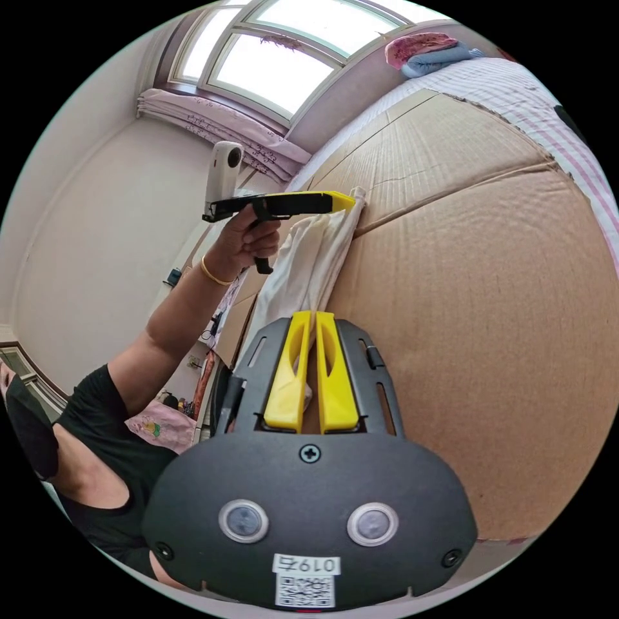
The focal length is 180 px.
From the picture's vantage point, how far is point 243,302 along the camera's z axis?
1.375 metres

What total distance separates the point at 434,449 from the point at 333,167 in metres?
1.494

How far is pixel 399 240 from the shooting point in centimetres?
30.3

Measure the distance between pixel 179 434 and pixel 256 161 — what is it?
17.305 ft

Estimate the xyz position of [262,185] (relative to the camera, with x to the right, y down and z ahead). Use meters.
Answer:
(-1.079, -2.867, 3.378)

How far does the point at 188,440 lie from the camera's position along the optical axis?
5.940 feet

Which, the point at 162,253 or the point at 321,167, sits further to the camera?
the point at 162,253

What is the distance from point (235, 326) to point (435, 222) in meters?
1.298

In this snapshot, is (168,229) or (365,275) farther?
(168,229)

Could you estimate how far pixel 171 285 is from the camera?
242.7cm

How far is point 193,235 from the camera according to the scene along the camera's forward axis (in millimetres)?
2728

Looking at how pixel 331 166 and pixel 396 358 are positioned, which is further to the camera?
pixel 331 166

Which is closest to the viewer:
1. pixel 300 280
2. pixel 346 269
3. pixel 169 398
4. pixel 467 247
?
pixel 467 247

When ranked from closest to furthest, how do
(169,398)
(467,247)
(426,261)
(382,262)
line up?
(467,247)
(426,261)
(382,262)
(169,398)

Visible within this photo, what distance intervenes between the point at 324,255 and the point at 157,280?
10.960ft

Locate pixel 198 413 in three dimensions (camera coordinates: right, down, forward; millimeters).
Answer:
(-1521, 1347, 1963)

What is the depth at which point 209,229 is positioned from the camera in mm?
2847

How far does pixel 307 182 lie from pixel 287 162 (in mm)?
2486

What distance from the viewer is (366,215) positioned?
42.4 centimetres

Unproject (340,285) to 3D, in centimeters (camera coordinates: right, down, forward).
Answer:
(6.8, -6.4, 40.5)

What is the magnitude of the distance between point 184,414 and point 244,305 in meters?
1.983

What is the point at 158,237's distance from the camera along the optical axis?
2.442m

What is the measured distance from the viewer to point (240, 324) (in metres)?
1.154
